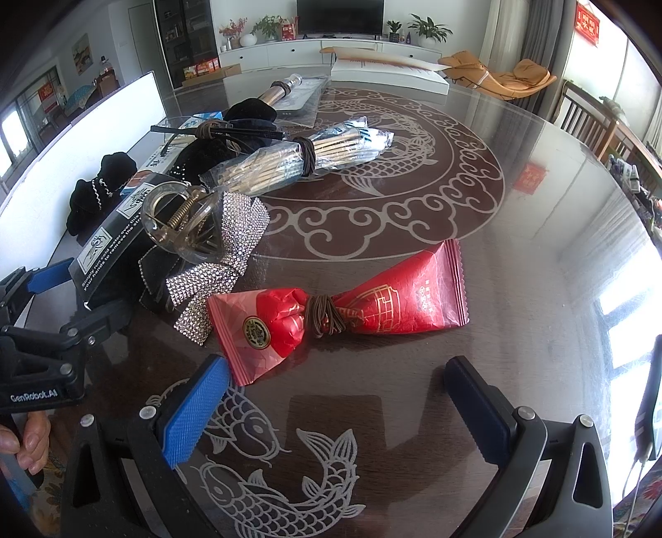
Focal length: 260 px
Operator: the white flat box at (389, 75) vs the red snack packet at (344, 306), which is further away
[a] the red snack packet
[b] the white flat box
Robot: [b]
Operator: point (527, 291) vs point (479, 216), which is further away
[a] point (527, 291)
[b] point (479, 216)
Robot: [b]
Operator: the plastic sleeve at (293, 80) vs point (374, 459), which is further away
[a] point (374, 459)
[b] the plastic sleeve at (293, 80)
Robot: [b]
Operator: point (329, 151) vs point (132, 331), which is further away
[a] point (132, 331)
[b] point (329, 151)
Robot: [b]
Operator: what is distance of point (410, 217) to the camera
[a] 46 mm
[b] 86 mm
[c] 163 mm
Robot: [c]
